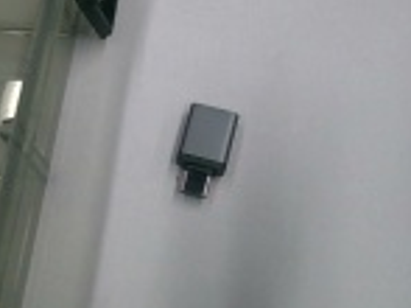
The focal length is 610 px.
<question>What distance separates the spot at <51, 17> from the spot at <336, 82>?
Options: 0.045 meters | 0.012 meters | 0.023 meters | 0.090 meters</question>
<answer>0.090 meters</answer>
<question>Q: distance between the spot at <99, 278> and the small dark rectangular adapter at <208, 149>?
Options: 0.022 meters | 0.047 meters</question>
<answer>0.047 meters</answer>
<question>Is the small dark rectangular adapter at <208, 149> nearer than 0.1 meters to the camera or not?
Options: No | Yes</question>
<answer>No</answer>
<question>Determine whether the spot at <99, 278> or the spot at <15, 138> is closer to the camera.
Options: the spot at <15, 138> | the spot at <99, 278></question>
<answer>the spot at <15, 138></answer>
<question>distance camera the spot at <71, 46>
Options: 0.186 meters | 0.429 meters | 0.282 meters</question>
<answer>0.186 meters</answer>
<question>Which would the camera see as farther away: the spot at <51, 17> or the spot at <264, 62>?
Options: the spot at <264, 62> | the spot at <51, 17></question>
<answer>the spot at <264, 62></answer>
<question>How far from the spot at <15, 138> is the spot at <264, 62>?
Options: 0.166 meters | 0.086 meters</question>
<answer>0.086 meters</answer>
